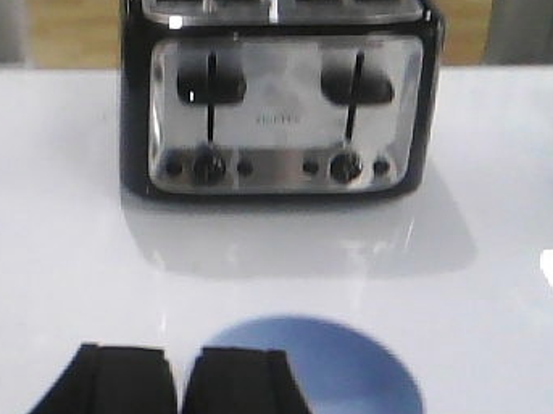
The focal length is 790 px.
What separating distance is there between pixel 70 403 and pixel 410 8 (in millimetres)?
587

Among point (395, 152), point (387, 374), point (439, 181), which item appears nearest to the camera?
point (387, 374)

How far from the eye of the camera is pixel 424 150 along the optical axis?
69.6 centimetres

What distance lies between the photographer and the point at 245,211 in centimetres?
69.3

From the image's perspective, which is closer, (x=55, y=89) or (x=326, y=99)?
(x=326, y=99)

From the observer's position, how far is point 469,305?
2.010 ft

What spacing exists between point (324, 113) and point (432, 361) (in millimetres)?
214

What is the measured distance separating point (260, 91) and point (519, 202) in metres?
0.27

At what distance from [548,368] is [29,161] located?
1.571ft

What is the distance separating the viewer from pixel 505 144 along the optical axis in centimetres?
82.8

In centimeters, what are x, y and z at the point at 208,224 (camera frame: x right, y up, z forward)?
(-5.8, -1.5, 67.4)

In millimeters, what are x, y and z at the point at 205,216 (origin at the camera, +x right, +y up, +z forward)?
(-61, -8, 682)

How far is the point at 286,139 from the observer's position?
0.66 metres

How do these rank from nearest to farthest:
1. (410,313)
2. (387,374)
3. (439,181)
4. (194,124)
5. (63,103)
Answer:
(387,374)
(410,313)
(194,124)
(439,181)
(63,103)

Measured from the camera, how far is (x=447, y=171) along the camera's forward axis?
0.78 metres

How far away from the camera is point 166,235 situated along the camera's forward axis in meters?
0.66

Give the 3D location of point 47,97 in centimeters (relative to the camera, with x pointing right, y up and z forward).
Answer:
(-25.2, 12.1, 85.2)

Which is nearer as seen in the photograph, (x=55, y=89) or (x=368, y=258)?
(x=368, y=258)

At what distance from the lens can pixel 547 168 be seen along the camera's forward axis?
2.591 ft

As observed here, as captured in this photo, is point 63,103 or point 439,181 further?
point 63,103

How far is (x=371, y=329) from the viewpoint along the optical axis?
580 millimetres

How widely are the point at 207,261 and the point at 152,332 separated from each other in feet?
0.30

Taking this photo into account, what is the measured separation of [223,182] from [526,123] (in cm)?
37.1
